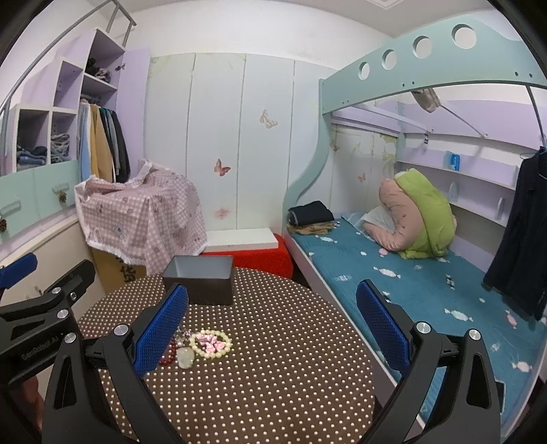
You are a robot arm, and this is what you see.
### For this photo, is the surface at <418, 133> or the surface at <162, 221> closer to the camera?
The surface at <162, 221>.

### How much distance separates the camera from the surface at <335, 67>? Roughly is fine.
~5 feet.

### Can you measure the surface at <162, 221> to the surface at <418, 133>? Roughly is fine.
~7 feet.

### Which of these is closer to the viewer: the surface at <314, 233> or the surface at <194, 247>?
The surface at <194, 247>.

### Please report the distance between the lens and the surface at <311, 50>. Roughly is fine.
~4 feet.

